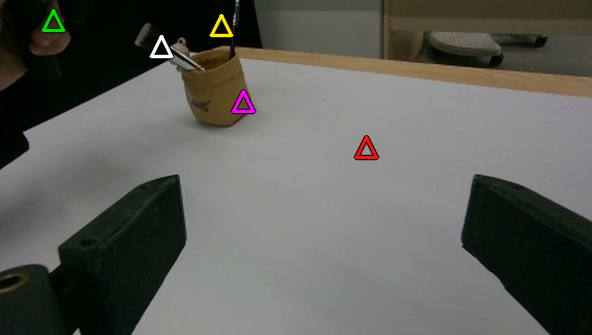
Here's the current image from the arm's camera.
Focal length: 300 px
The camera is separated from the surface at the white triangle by 33.1 cm.
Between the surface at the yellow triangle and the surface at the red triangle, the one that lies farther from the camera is the surface at the yellow triangle.
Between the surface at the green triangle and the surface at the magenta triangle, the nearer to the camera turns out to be the surface at the green triangle.
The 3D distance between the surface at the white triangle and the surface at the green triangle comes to 9.2 cm.
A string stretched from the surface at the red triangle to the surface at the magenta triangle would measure 17.3 cm.
